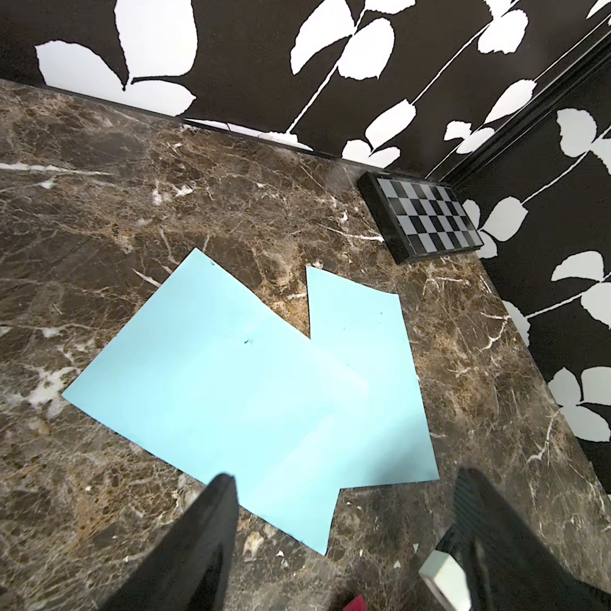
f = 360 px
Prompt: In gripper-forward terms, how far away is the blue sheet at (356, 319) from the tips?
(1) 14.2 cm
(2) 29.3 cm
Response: 2

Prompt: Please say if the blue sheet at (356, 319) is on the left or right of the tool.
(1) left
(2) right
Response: 2

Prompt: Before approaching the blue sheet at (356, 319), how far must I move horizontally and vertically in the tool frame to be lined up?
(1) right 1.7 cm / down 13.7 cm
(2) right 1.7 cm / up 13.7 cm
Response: 1

